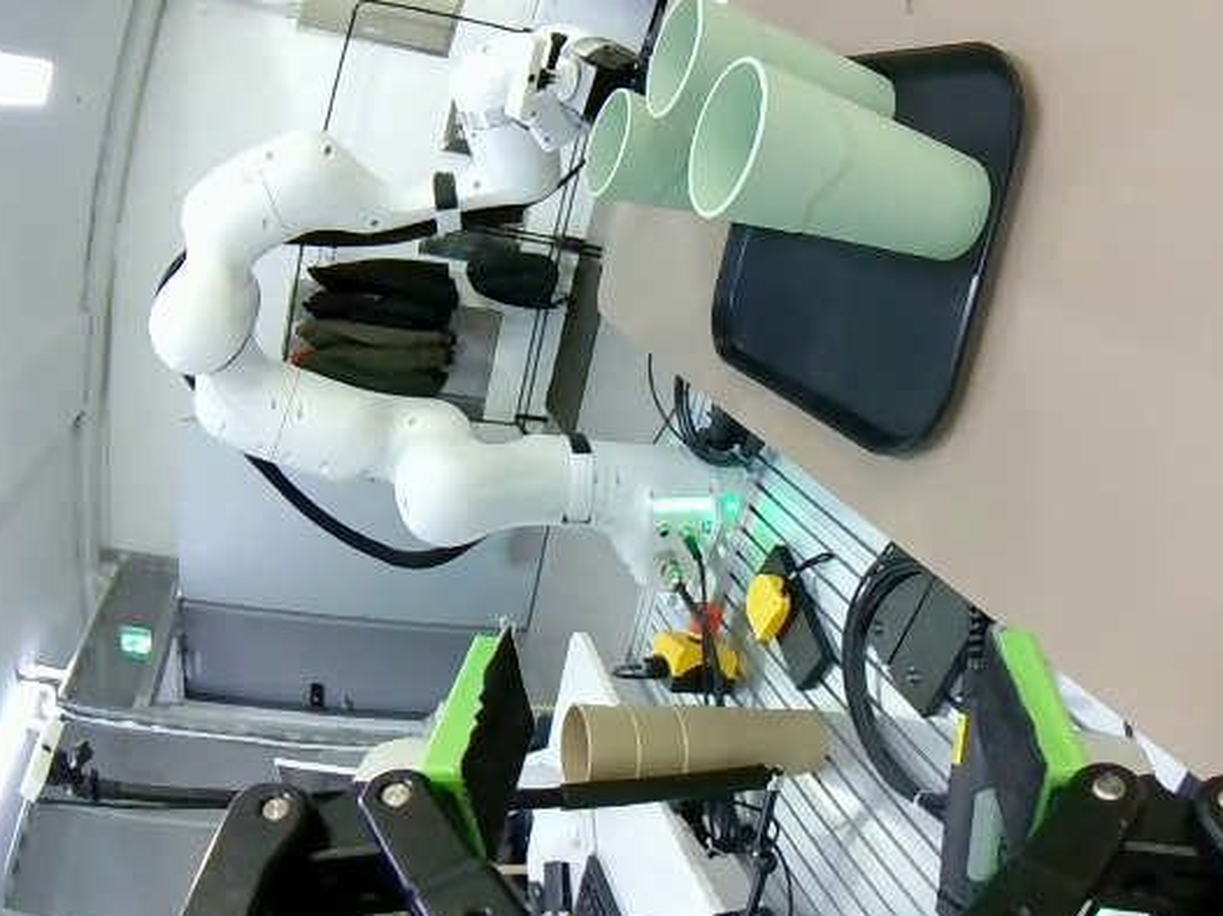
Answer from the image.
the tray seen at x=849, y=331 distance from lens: 58.1 cm
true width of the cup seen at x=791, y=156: 7.1 cm
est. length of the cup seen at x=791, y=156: 17.2 cm
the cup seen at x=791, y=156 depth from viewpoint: 39.7 cm
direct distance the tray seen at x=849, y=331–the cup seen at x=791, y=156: 20.4 cm
